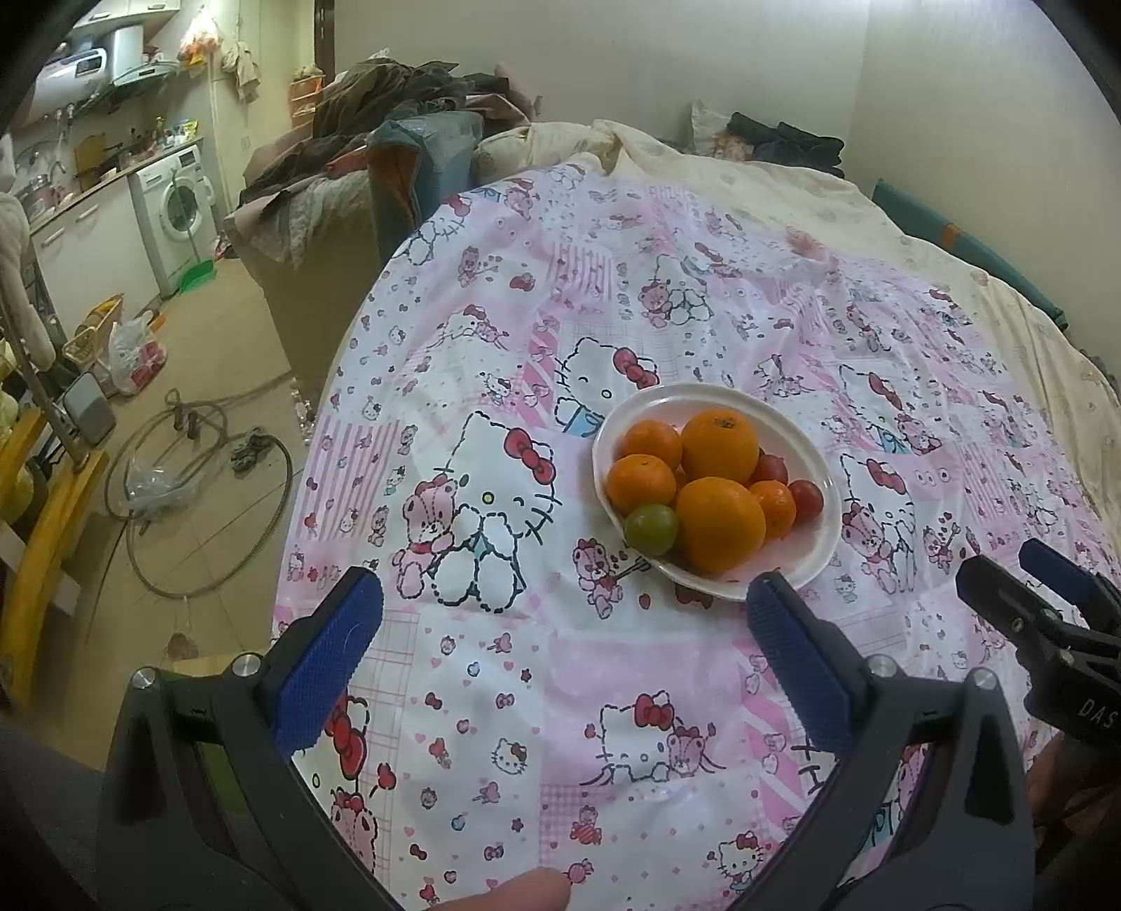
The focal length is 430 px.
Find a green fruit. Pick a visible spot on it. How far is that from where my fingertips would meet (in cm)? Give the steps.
Where the fingertips would meet: pixel (561, 562), depth ≈ 13.1 cm
Green fruit: pixel (650, 530), depth ≈ 24.1 cm
Ahead = object depth − fingertip depth = 24.1 − 13.1 = 11.0 cm
Right of the fingertips ≈ 5.0 cm
Down from the fingertips ≈ 1.1 cm
Distance = √(ahead² + right² + down²) = √(11.0² + 5.0² + 1.1²) = 12.1 cm
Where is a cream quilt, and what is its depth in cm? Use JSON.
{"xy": [771, 190], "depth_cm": 100.8}
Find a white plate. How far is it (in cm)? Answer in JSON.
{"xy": [817, 554], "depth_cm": 26.0}
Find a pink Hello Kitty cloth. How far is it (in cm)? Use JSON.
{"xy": [526, 701], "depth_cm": 19.3}
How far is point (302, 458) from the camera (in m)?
0.898
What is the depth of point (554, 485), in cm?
28.4
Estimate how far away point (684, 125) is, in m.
1.249
